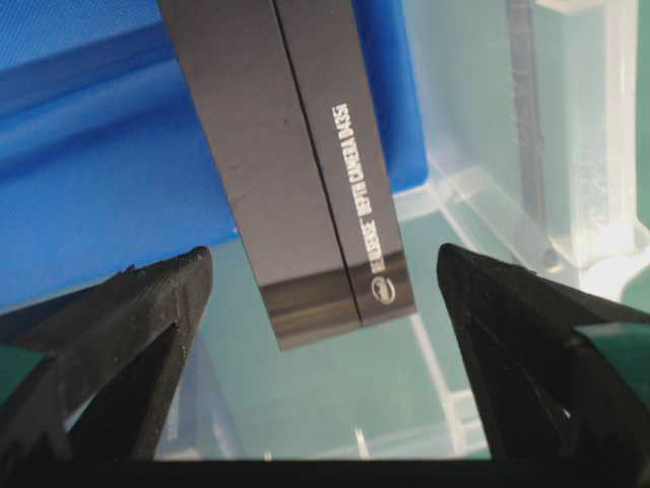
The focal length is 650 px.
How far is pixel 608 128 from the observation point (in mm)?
160

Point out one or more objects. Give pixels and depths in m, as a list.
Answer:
- box (295,173): 0.201 m

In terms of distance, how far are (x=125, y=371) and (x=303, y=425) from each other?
90 millimetres

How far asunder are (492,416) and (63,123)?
215 mm

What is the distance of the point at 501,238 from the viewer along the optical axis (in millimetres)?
240

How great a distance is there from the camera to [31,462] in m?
0.091

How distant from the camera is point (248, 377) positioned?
0.799 ft

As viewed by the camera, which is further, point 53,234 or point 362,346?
point 53,234

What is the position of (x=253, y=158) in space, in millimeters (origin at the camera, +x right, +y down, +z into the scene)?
(-19, -25, 198)

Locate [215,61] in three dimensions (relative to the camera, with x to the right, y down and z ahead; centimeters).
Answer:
(-2.8, -5.1, 18.5)

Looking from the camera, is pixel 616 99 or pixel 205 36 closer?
pixel 616 99

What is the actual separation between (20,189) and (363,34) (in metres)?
0.162

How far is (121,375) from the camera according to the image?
0.462ft

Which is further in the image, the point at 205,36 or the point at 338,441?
the point at 338,441

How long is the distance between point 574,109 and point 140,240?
0.670ft

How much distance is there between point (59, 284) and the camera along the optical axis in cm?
30.6

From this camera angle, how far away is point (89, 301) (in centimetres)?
12.4

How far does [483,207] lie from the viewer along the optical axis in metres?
0.255
